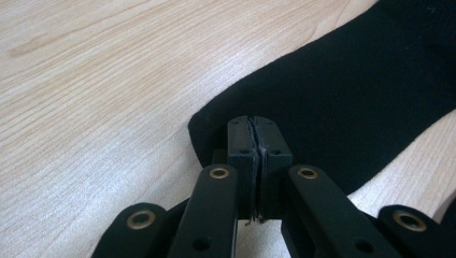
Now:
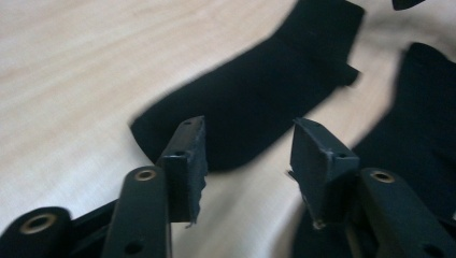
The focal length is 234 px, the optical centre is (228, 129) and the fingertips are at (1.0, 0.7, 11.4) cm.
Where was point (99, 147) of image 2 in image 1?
[153, 149]
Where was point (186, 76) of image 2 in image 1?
[258, 57]
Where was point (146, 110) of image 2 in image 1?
[205, 104]
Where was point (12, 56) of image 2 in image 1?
[32, 19]
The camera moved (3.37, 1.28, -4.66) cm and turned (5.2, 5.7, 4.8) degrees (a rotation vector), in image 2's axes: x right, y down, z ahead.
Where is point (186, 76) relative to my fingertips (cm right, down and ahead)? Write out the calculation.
Match in image 1: (258, 57)
Lens distortion: small
With the camera's turn undone = (258, 57) rotated by (-5.2, -5.7, -4.8) degrees = (229, 79)
Disparity in x = 229 − 186 = 43 px
Pixels from centre = 229 − 228 = 1 px
Depth = (focal length × move right − pixels from centre × move ahead) ÷ disparity = (234 × 3.37 − 1 × (-4.66)) ÷ 43 = (788.58 − (-4.66)) ÷ 43 = 793.24 ÷ 43 = 18.4 cm
Right of the camera = (x − centre x) × depth ÷ focal length = (186 − 228) × 18.4 ÷ 234 = -3.3 cm
Down from the camera = (y − centre y) × depth ÷ focal length = (76 − 129) × 18.4 ÷ 234 = -4.2 cm
Offset = (right, down, depth) − fingertips = (-3.3, -4.2, 18.4) − (1.0, 0.7, 11.4) = (-4.3, -4.9, 7.0) cm
Between the fingers? no
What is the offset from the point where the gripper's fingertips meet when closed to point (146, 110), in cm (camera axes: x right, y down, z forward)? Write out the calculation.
Match in image 1: (205, 104)
Lens distortion: small
With the camera's turn undone = (205, 104) rotated by (-5.2, -5.7, -4.8) degrees = (180, 128)
Disparity in x = 180 − 146 = 34 px
Pixels from centre = 180 − 228 = -48 px
Depth = (focal length × move right − pixels from centre × move ahead) ÷ disparity = (234 × 3.37 − (-48) × (-4.66)) ÷ 34 = (788.58 − 223.68) ÷ 34 = 564.9 ÷ 34 = 16.6 cm
Right of the camera = (x − centre x) × depth ÷ focal length = (146 − 228) × 16.6 ÷ 234 = -5.8 cm
Down from the camera = (y − centre y) × depth ÷ focal length = (110 − 129) × 16.6 ÷ 234 = -1.3 cm
Offset = (right, down, depth) − fingertips = (-5.8, -1.3, 16.6) − (1.0, 0.7, 11.4) = (-6.8, -2.0, 5.2) cm
Between the fingers? no
